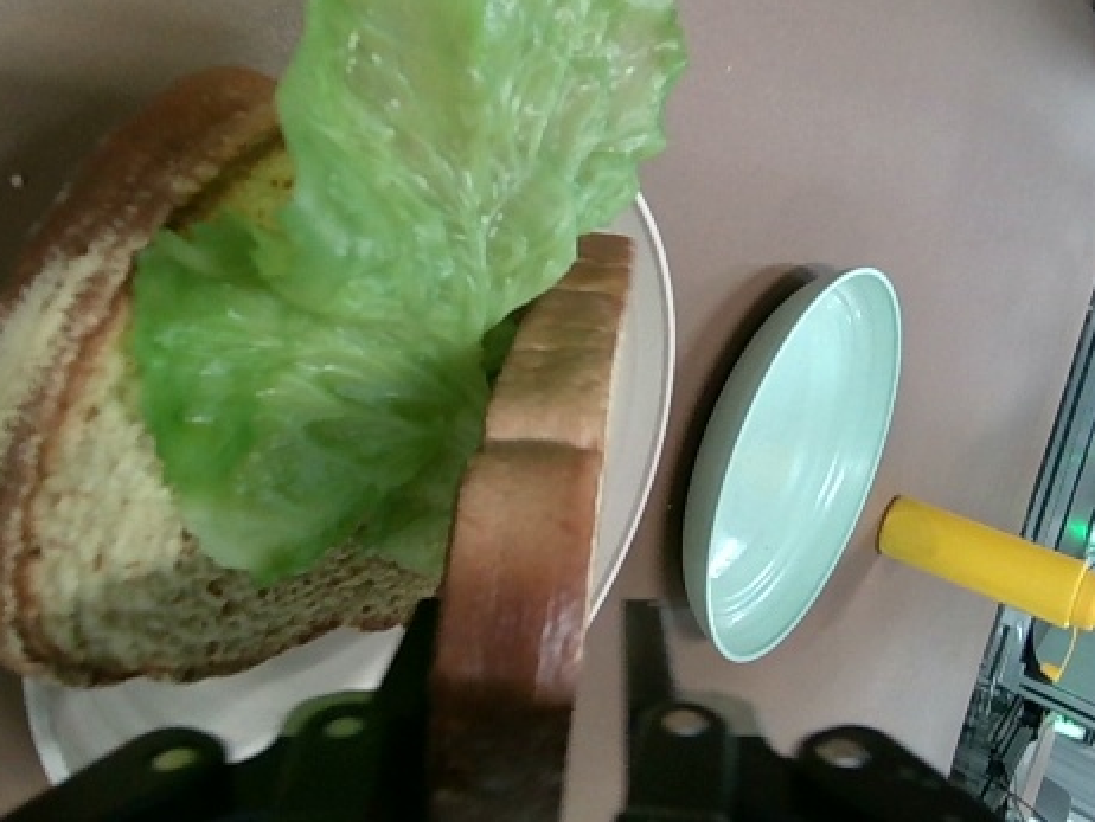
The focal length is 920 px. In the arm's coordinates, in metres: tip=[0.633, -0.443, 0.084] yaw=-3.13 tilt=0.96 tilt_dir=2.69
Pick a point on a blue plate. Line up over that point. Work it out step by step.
Blue plate: at (797, 425)
Going straight down, the gripper lands at: (429, 582)
Offset right in the picture ≈ 0.289 m
Offset up in the picture ≈ -0.142 m, ignoring height (the point only appears above the landing spot because of the viewpoint)
Picture right, in the arm's axes = (cos(yaw), sin(yaw)) = (cos(-3.13), sin(-3.13)) = (-1.000, -0.012)
Picture up, in the arm's axes = (-sin(yaw), cos(yaw)) = (0.012, -1.000)
Move = offset right × picture right + offset up × picture up = 0.289 × (-1.000, -0.012) + (-0.142) × (0.012, -1.000) = (-0.291, 0.139) m
New position = tip + move = (0.633, -0.443) + (-0.291, 0.139) = (0.342, -0.304) m
Distance to move = √((-0.291)² + 0.139²) = 0.322 m
Lined up to begin with (within 0.02 m)? 0.322 ≥ 0.02, so no
